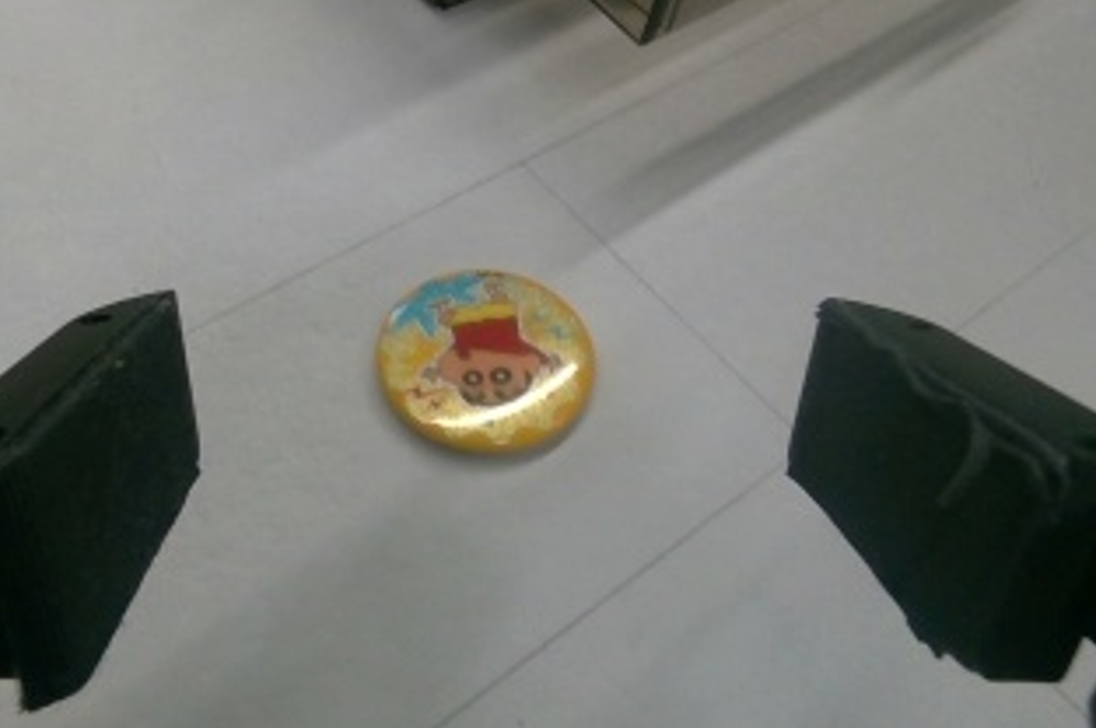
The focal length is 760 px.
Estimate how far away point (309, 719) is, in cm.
12.4
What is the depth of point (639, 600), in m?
0.13
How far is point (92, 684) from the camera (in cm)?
12.6
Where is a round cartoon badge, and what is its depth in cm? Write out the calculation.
Location: (484, 344)
Edges: (379, 360), (593, 360)
Span in pixels = 593 - 379 = 214 px
True span ≈ 4.3 cm
Depth = focal length * true span / span in pixels = 760 * 4.3 / 214 = 15.3 cm
